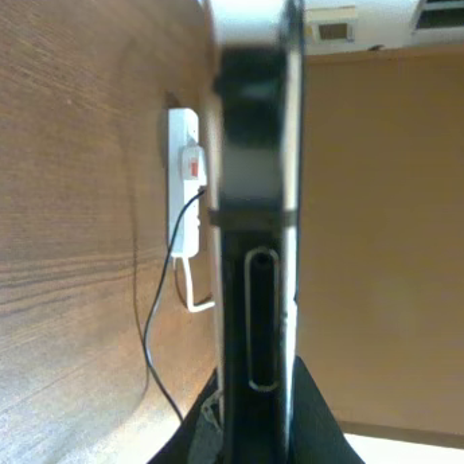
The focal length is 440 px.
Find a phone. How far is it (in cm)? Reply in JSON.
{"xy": [252, 114], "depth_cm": 5.0}
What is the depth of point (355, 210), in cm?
93.3
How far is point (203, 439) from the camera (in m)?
0.060
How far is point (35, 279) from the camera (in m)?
0.339
